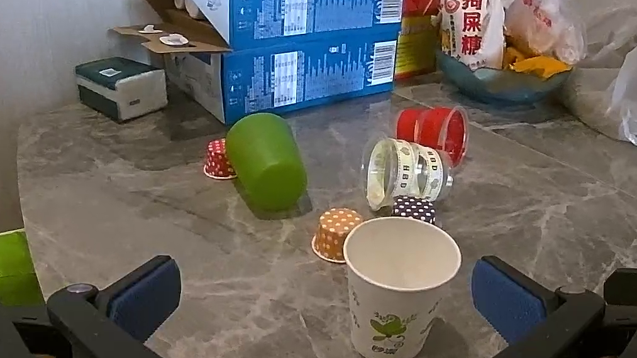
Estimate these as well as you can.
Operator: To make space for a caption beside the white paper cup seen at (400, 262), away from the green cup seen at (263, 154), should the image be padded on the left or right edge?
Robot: right
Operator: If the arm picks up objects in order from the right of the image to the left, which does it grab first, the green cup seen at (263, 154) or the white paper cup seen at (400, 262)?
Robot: the white paper cup
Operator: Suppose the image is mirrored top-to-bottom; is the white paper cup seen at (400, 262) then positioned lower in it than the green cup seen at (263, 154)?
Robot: no
